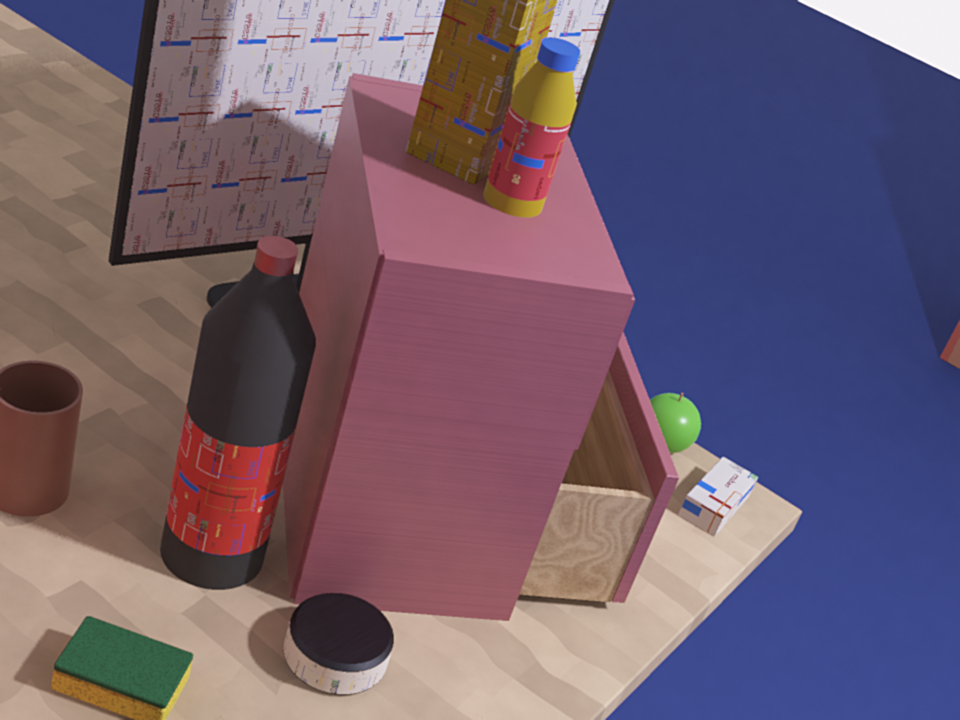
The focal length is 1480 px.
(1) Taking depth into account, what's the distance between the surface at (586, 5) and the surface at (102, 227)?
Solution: 57.7 cm
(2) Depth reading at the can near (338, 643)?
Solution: 116.2 cm
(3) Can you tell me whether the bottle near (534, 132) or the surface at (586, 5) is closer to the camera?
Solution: The bottle near (534, 132)
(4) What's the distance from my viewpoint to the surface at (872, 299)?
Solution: 374.5 cm
